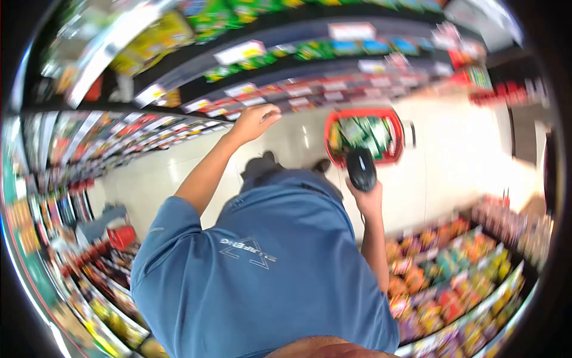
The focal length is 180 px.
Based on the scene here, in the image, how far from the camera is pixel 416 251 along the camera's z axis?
3.073 ft

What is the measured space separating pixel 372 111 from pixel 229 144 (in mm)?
817

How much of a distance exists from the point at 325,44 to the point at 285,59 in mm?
153

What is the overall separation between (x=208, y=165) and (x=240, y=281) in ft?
0.941

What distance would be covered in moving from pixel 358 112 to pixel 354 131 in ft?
0.366

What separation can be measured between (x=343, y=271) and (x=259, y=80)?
0.657 metres

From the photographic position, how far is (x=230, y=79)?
0.599 metres

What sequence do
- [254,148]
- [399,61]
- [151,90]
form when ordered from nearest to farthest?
[151,90] → [399,61] → [254,148]

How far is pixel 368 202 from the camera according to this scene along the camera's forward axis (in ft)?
1.240

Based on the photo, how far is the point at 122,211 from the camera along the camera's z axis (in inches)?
64.05

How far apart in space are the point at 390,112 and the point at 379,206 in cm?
75.1

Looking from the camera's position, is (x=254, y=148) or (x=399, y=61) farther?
(x=254, y=148)

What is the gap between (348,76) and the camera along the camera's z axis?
25.79 inches

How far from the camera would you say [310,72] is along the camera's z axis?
0.628 meters

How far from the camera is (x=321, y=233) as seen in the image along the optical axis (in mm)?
295

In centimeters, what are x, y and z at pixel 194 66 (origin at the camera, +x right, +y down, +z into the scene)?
(-20.7, -26.1, 35.5)

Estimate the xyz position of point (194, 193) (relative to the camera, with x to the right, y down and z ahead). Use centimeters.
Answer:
(-19.1, 4.4, 37.9)

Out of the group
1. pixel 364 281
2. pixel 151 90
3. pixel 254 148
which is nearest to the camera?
pixel 364 281

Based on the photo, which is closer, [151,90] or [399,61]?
[151,90]

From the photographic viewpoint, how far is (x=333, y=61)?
1.820ft

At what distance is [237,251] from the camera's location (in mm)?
205

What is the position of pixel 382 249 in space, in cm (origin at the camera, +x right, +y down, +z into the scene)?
(25.4, 18.5, 37.0)
